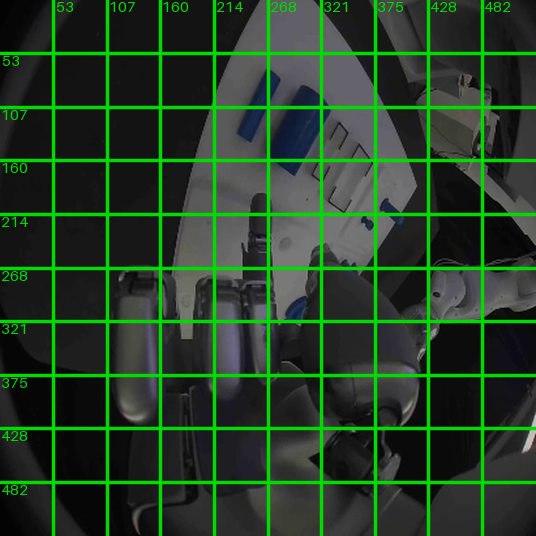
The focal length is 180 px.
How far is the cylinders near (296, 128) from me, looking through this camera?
13.3 centimeters.
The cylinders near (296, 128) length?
6.1 centimeters.
